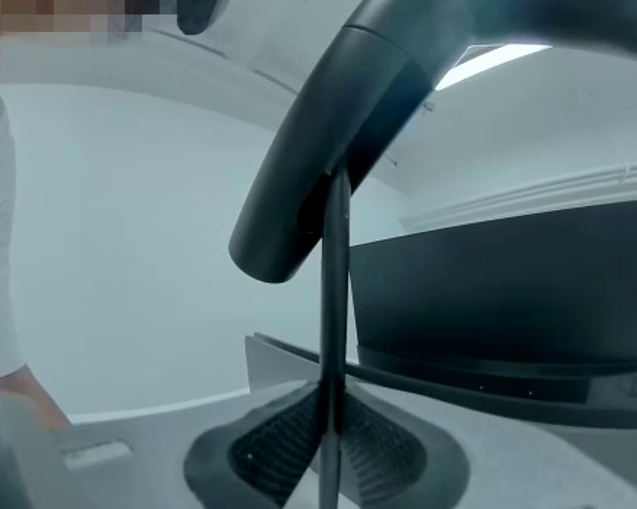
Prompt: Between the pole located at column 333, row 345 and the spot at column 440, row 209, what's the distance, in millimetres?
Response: 2912

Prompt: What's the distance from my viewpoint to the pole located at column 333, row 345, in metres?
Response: 0.10

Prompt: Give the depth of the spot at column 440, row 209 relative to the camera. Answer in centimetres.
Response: 251

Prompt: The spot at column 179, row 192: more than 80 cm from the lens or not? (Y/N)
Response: Y.

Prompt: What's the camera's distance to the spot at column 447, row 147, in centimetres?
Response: 275

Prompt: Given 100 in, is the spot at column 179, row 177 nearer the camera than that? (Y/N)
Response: Y.

